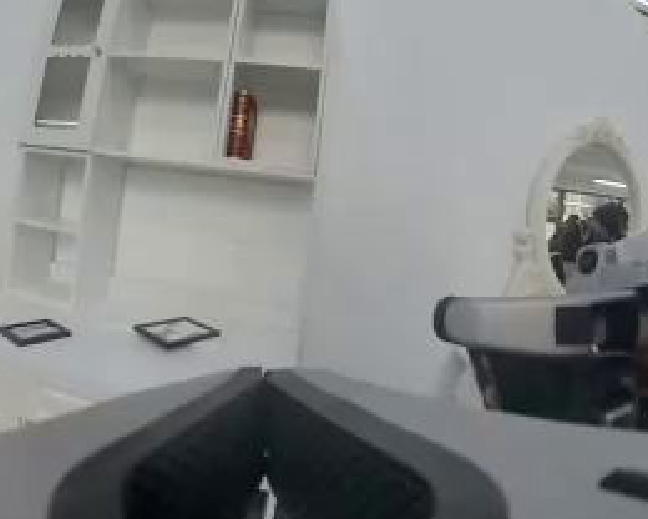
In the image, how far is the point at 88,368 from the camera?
2.429 ft

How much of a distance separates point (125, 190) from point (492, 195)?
1351mm

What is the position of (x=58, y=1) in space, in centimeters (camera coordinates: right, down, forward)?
(-90.2, -87.1, 90.2)

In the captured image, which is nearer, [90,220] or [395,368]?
[90,220]

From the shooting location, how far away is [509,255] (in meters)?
1.37

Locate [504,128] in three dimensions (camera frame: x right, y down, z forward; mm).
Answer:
(686, -464, 1307)

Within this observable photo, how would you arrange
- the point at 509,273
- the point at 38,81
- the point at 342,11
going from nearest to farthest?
the point at 38,81
the point at 342,11
the point at 509,273

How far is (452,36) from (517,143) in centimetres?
47.0

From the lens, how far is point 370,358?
1374mm

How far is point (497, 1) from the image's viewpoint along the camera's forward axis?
1.24 metres

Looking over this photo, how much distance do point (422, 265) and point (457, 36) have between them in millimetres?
869

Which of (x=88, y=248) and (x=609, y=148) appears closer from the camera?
(x=88, y=248)

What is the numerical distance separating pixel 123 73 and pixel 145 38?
215mm

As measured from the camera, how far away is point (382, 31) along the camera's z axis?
1230 mm

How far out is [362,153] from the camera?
50.58 inches

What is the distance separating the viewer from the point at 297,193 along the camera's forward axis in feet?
4.23

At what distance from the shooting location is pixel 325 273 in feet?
4.36

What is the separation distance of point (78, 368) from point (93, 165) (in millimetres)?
638

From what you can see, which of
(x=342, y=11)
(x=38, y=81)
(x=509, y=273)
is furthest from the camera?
(x=509, y=273)

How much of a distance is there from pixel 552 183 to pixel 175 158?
4.363 feet

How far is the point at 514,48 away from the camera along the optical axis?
1.27 m

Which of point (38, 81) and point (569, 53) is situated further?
point (569, 53)

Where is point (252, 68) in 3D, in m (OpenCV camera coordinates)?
(-0.206, -0.577, 1.028)
